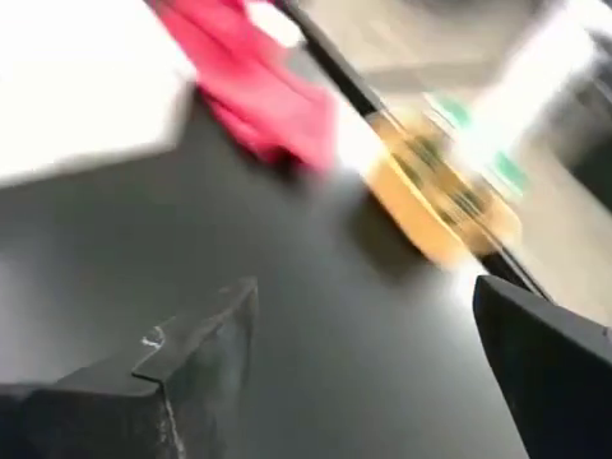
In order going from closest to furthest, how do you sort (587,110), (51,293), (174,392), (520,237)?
1. (174,392)
2. (51,293)
3. (520,237)
4. (587,110)

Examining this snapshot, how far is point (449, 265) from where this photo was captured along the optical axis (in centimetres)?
43.5

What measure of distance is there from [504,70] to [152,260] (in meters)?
2.910

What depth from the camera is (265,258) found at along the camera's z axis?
1.221 ft

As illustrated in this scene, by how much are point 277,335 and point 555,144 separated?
8.818ft

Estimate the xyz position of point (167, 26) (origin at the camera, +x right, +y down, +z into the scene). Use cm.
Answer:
(-14.9, -22.1, 46.2)

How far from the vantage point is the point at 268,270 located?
0.366 meters

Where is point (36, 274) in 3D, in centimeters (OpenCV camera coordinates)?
(-18.8, 3.2, 30.6)

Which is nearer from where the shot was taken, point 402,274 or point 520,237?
point 402,274

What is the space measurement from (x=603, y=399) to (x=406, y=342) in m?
0.320

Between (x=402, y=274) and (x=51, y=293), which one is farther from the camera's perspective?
(x=402, y=274)

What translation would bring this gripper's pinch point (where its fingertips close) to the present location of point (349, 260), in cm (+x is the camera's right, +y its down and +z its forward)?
(2.3, 1.2, 29.2)

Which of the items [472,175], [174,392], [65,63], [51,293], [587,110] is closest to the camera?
[174,392]

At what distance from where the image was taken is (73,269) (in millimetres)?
316

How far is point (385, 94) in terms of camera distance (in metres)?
2.012

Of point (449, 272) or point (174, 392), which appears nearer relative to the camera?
point (174, 392)

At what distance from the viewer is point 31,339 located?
0.282 metres

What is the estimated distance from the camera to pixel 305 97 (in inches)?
19.79

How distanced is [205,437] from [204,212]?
31.7cm

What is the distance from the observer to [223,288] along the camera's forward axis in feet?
1.127

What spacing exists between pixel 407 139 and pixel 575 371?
1.260 ft

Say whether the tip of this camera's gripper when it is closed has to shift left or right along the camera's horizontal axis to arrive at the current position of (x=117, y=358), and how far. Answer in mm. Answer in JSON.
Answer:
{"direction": "left", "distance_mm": 49}

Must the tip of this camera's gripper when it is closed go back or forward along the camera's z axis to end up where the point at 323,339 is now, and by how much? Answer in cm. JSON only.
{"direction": "forward", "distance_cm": 23.7}

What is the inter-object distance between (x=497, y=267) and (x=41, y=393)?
1.567 feet

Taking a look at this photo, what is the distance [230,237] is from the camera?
37.3 centimetres

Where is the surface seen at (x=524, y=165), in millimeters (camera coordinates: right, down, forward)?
(1223, -361, 2224)

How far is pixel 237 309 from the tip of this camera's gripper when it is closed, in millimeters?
39
